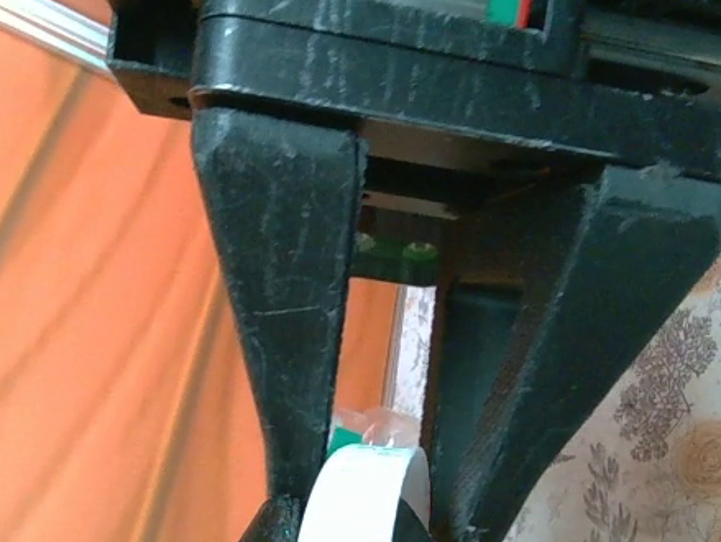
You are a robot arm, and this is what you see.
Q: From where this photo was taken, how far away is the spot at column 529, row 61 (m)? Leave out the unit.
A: 0.078
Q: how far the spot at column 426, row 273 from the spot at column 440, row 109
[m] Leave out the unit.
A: 0.117
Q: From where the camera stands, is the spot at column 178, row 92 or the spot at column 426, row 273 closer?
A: spot at column 178, row 92
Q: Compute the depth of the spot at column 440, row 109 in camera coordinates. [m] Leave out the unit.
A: 0.077
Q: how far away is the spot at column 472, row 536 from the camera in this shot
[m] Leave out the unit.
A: 0.097
